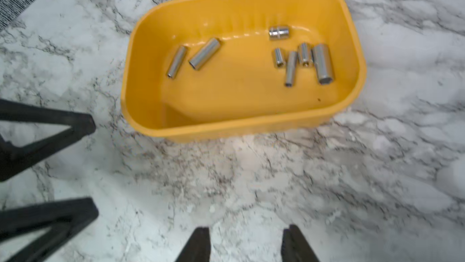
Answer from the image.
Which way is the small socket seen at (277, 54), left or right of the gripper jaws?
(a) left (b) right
b
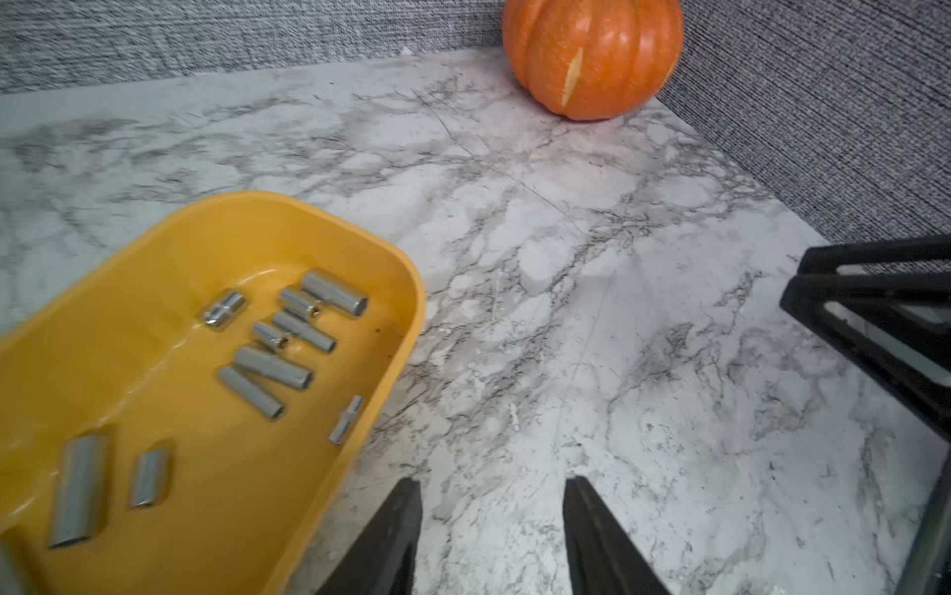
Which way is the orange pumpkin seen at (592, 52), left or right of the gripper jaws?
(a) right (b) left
a
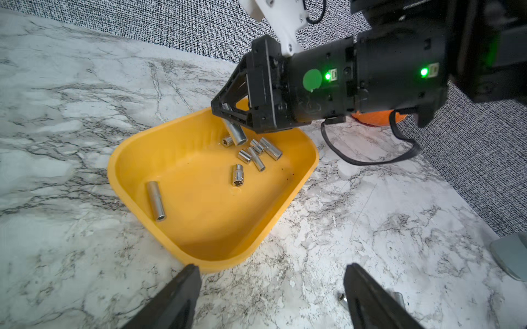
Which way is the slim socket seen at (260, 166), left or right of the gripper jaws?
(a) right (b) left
b
